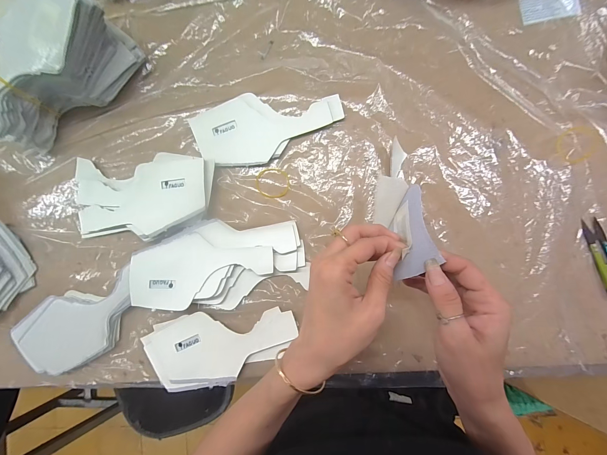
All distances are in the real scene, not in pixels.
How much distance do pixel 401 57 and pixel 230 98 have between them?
234 mm

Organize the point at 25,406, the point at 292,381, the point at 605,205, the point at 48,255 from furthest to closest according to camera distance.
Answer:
the point at 25,406
the point at 48,255
the point at 605,205
the point at 292,381

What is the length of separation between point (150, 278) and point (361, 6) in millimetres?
437

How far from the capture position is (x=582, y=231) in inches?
12.49

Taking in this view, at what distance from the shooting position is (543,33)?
1.084 ft

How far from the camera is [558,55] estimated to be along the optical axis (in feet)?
1.056

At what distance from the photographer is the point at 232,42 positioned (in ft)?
1.165

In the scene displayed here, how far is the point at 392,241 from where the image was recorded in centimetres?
22.6

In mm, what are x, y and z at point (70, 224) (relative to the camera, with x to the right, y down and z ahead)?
(-338, -5, 380)

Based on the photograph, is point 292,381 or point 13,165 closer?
point 292,381

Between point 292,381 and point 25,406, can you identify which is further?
point 25,406

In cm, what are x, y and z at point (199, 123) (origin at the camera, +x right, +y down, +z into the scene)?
(-14.4, -14.4, 36.5)

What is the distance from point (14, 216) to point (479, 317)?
1.943ft

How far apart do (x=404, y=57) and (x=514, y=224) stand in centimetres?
25.4

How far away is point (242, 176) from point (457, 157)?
0.283 metres

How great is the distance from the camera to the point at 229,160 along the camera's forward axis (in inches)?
14.14

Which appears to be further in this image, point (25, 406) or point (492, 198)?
point (25, 406)

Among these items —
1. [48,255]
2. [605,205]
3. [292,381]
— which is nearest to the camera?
[292,381]

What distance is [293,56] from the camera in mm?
363

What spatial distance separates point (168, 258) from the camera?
13.59 inches

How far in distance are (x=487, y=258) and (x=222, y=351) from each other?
357mm

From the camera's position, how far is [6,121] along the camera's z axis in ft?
1.038

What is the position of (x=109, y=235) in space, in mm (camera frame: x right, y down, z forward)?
(-273, 11, 369)
